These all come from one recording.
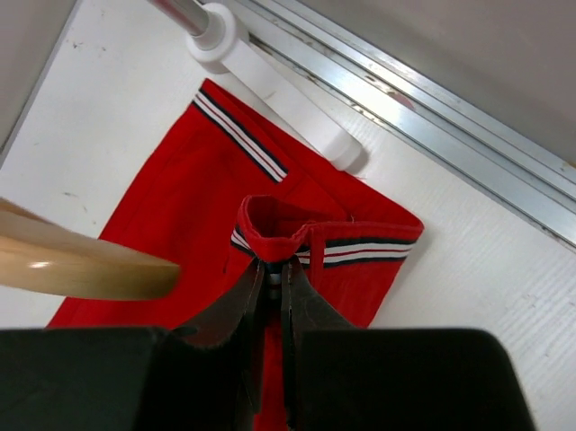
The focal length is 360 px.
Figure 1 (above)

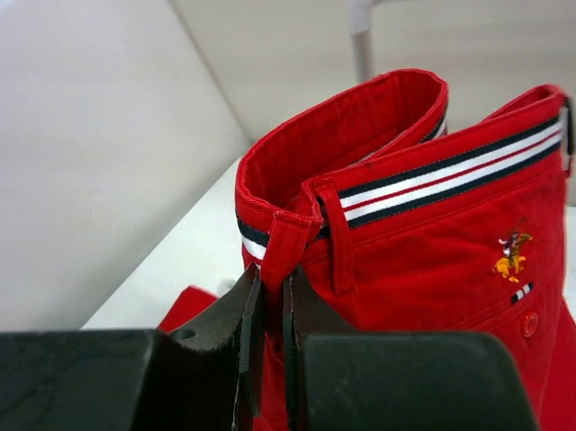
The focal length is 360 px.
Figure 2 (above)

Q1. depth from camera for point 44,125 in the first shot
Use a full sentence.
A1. From where the picture was taken, point 44,125 in the first shot is about 17 inches away.

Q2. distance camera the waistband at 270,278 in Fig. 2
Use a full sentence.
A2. The z-distance from the camera to the waistband at 270,278 in Fig. 2 is 5 inches.

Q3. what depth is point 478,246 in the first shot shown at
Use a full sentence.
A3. The distance from the camera to point 478,246 in the first shot shown is 11 inches.

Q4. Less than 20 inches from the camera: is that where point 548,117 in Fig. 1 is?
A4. yes

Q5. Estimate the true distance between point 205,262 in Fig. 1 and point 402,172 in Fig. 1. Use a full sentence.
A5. Taking depth into account, point 205,262 in Fig. 1 and point 402,172 in Fig. 1 are 8 inches apart.

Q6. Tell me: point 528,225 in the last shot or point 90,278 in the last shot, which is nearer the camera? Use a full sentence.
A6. From the camera's viewpoint, the closer of point 528,225 in the last shot and point 90,278 in the last shot is point 528,225 in the last shot.

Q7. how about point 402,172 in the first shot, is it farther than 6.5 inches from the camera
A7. yes

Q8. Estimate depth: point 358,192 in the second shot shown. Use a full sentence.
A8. Measured from the camera, point 358,192 in the second shot shown is 6 inches away.

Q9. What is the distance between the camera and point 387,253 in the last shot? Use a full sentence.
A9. The distance from the camera to point 387,253 in the last shot is 6 inches.

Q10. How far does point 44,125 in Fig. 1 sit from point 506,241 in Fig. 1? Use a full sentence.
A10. The segment joining point 506,241 in Fig. 1 and point 44,125 in Fig. 1 has a length of 21 inches.

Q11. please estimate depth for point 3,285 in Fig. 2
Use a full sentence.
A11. In camera coordinates, point 3,285 in Fig. 2 has a depth of 29 inches.

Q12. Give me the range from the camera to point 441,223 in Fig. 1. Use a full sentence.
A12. Along the camera's viewing axis, point 441,223 in Fig. 1 is 12 inches out.

